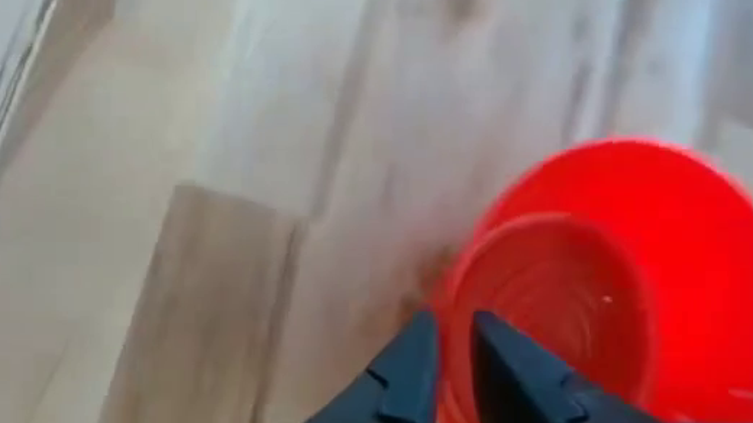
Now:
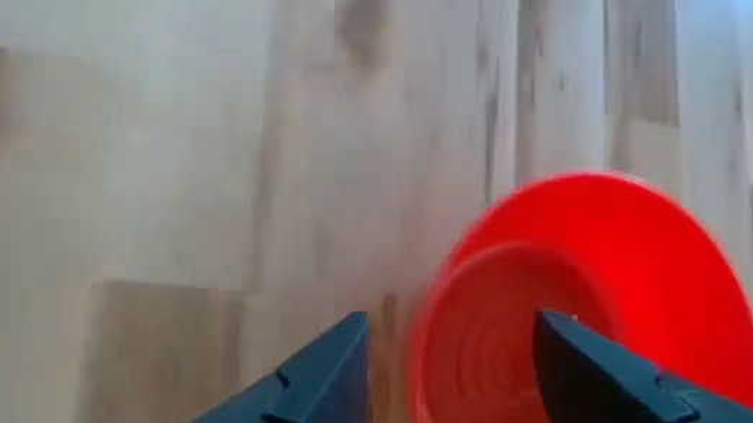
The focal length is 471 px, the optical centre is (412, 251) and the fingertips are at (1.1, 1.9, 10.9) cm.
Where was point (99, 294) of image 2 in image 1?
[172, 197]
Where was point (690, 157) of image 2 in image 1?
out of view
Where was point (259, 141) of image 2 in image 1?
[345, 69]
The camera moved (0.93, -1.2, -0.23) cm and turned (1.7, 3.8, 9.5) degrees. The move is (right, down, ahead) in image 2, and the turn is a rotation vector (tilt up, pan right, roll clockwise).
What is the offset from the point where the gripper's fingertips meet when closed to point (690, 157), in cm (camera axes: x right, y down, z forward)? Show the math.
In image 1: out of view, so can't triangulate
Depth: about 21.1 cm
Right of the camera = (x - centre x) * depth / focal length = (690 - 412) * 21.1 / 471 = 12.5 cm
Down from the camera = (y - centre y) * depth / focal length = (157 - 251) * 21.1 / 471 = -4.2 cm
From the fingertips = (right, down, depth) - fingertips = (12.5, -4.2, 21.1) - (1.1, 1.9, 10.9) = (11.4, -6.1, 10.2) cm
Would the fingertips close on that exact spot? no
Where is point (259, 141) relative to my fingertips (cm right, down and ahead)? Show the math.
In image 1: (345, 69)
Lens distortion: small
Corrected for the turn = (345, 69) rotated by (-1.7, -3.8, -9.5) degrees = (286, 99)
Shift in y = 99 - 141 = -42 px
Pixels from centre = 99 - 251 = -152 px
Depth = (focal length * move down - pixels from centre * move ahead) / shift = (471 * (-1.2) - (-152) * (-0.23)) / (-42) = (-565.2 - 34.96) / (-42) = -600.16 / (-42) = 14.3 cm
Right of the camera = (x - centre x) * depth / focal length = (259 - 412) * 14.3 / 471 = -4.6 cm
Down from the camera = (y - centre y) * depth / focal length = (141 - 251) * 14.3 / 471 = -3.3 cm
From the fingertips = (right, down, depth) - fingertips = (-4.6, -3.3, 14.3) - (1.1, 1.9, 10.9) = (-5.7, -5.2, 3.4) cm
Would the fingertips close on that exact spot? no
